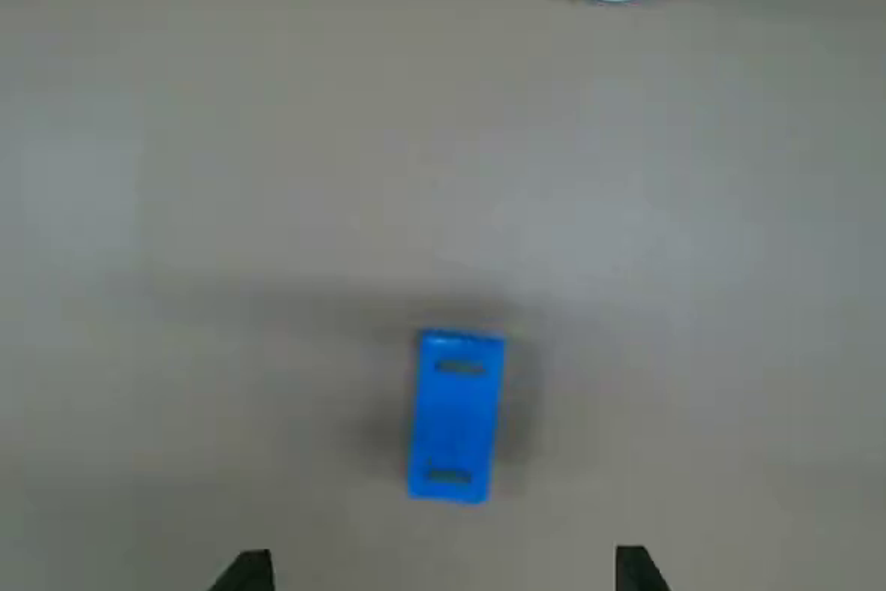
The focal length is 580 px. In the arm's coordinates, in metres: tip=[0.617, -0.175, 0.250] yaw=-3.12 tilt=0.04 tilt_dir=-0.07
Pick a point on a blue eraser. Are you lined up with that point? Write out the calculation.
Blue eraser: at (460, 363)
Where the gripper would land: (484, 397)
Error right in the image ≈ -0.015 m
Error up in the image ≈ 0.021 m
Image right, in the arm's axes = (cos(yaw), sin(yaw)) = (cos(-3.12), sin(-3.12)) = (-1.000, -0.022)
Image up, in the arm's axes = (-sin(yaw), cos(yaw)) = (0.022, -1.000)
Move = error right * image right + error up * image up = -0.015 * (-1.000, -0.022) + 0.021 * (0.022, -1.000) = (0.015, -0.021) m
New position = tip + move = (0.617, -0.175) + (0.015, -0.021) = (0.632, -0.196) m
Length of the move = sqrt(0.015^2 + (-0.021)^2) = 0.026 m
Lined up (within 0.02 m)? 0.026 >= 0.02, so no
